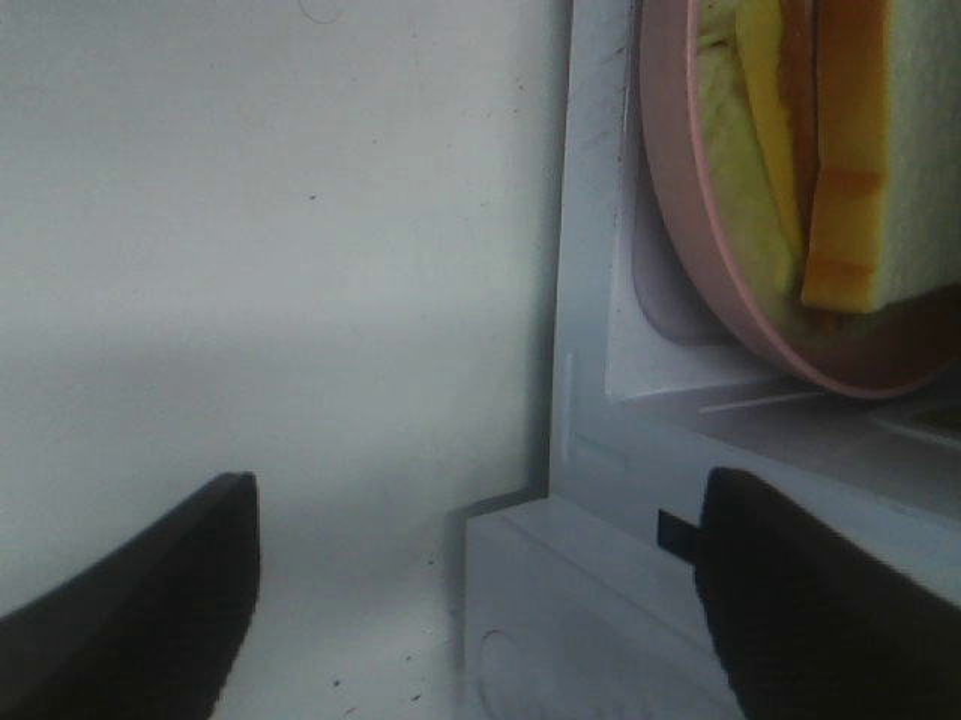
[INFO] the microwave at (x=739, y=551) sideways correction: Right: 3.6 cm
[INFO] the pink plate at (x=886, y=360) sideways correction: Right: 14.0 cm
